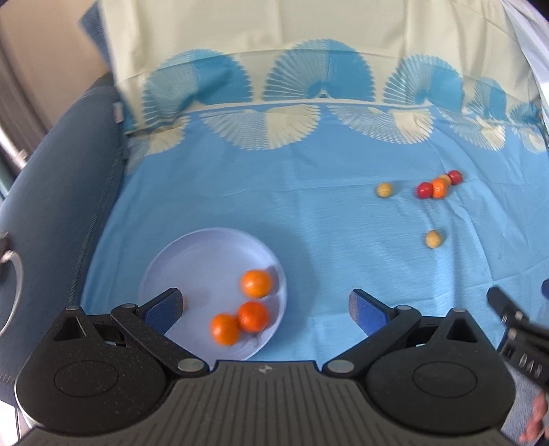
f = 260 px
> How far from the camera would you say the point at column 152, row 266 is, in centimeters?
32.5 cm, roughly.
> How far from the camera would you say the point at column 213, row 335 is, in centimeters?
27.3 cm, roughly.
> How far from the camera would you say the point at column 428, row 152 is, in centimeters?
43.5 cm, roughly.
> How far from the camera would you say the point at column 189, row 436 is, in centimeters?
3.6 cm, roughly.
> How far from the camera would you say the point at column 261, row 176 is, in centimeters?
43.2 cm, roughly.
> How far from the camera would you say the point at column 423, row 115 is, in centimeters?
48.1 cm, roughly.
